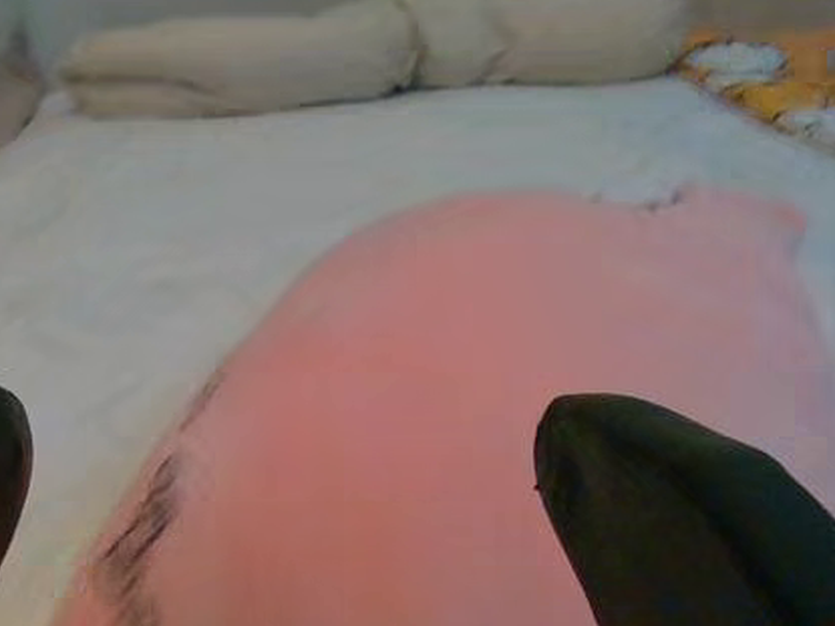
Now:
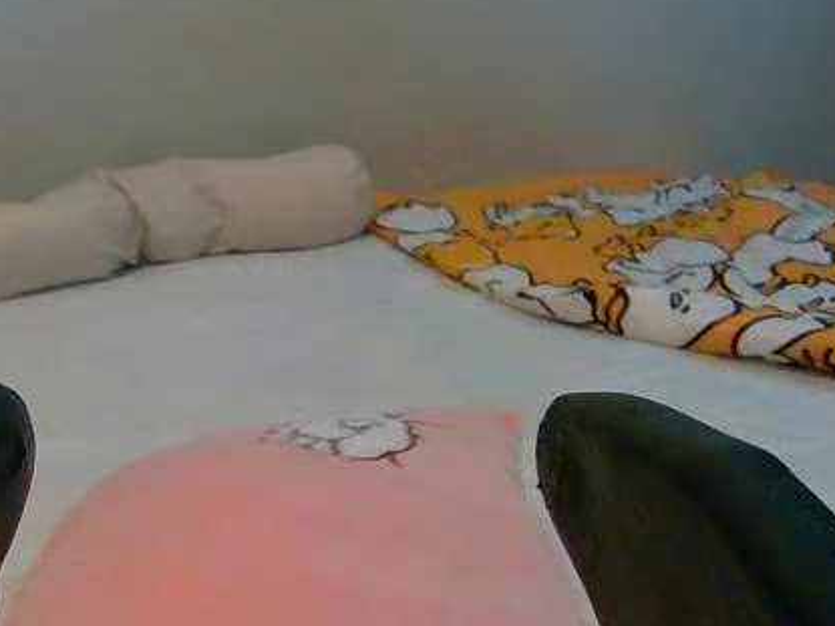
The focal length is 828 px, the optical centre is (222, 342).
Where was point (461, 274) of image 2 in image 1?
[775, 117]
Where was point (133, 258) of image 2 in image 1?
[406, 82]
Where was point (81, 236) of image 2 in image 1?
[357, 54]
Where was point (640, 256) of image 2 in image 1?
out of view
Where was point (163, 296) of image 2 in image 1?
[433, 119]
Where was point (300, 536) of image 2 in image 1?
[548, 247]
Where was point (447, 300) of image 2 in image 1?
[751, 143]
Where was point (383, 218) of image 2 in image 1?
[693, 56]
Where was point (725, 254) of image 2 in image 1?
out of view
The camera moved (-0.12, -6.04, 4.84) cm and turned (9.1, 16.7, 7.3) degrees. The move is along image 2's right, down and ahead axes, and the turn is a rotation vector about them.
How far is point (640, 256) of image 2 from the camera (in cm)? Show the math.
In image 1: out of view, so can't triangulate
Estimated depth ≈ 94.8 cm
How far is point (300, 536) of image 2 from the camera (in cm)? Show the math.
In image 1: (548, 247)
Lens distortion: small
With the camera's turn undone = (548, 247) rotated by (-9.1, -16.7, -7.3) degrees = (285, 358)
Disparity in y = 358 − 536 = -178 px
Pixels from centre = 358 − 342 = 16 px
Depth = (focal length × move down − pixels from centre × move ahead) ÷ disparity = (828 × (-6.04) − 16 × 4.84) ÷ (-178) = (-5001.12 − 77.44) ÷ (-178) = -5078.56 ÷ (-178) = 28.5 cm
